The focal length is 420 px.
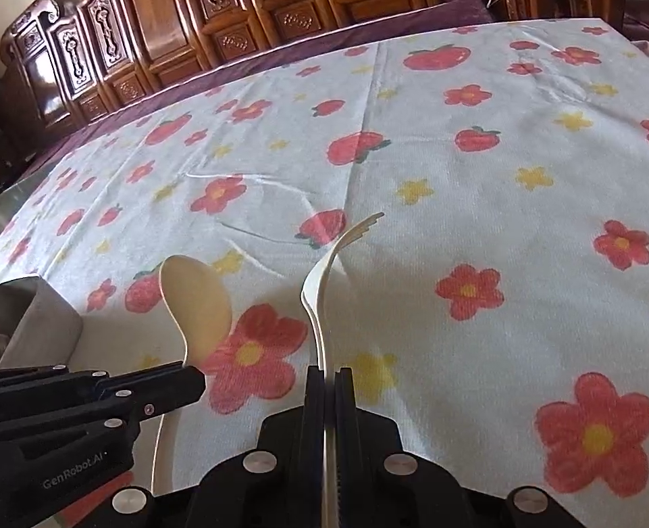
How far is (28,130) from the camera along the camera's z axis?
1582mm

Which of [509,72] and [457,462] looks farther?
[509,72]

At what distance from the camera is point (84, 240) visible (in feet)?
1.354

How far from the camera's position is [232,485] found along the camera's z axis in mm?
69

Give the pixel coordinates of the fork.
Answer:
(315, 285)

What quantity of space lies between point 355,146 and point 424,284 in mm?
165

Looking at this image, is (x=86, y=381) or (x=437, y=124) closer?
(x=86, y=381)

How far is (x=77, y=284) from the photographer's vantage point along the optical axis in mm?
353

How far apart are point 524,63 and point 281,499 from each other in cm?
44.0

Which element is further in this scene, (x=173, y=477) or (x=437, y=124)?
(x=437, y=124)

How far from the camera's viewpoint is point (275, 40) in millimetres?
1140

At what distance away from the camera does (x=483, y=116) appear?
31.0 cm

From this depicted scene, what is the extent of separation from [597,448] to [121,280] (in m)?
0.350

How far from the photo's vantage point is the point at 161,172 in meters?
0.450

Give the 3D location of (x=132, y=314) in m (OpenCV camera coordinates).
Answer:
(-0.145, 0.037, 0.289)

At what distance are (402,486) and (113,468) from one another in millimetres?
103

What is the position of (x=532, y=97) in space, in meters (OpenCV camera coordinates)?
(0.180, -0.146, 0.310)

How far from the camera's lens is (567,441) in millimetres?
137
